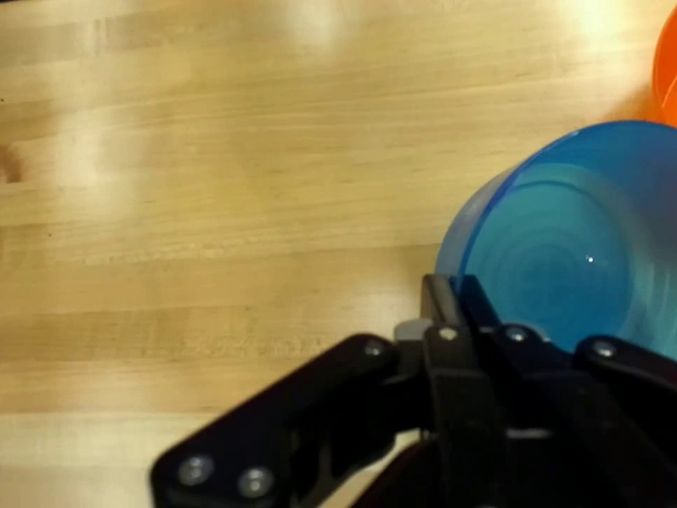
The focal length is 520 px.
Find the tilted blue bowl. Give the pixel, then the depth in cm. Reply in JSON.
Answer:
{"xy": [556, 271], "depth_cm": 20.6}

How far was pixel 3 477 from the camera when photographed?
0.280 m

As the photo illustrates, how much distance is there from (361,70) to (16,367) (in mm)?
249

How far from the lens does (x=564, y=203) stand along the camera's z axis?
20.0cm

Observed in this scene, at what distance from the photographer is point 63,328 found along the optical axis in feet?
0.949

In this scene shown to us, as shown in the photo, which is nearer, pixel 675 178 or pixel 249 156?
pixel 675 178

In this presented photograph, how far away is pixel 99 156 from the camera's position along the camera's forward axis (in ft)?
1.009

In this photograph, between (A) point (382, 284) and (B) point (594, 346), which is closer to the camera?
(B) point (594, 346)

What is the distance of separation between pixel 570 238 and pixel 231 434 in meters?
0.163

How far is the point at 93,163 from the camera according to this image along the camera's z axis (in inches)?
12.10

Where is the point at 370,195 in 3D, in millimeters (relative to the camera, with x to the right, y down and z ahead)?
(17, -31, 268)

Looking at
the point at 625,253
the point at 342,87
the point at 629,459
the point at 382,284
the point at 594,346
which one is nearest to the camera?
the point at 629,459

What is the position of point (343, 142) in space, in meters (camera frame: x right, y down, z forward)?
(0.003, -0.060, 0.277)

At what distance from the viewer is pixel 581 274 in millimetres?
205

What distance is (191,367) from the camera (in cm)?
27.0

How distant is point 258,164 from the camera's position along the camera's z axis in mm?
284

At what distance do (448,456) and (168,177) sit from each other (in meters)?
0.255

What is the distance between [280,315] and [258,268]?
2.8 cm
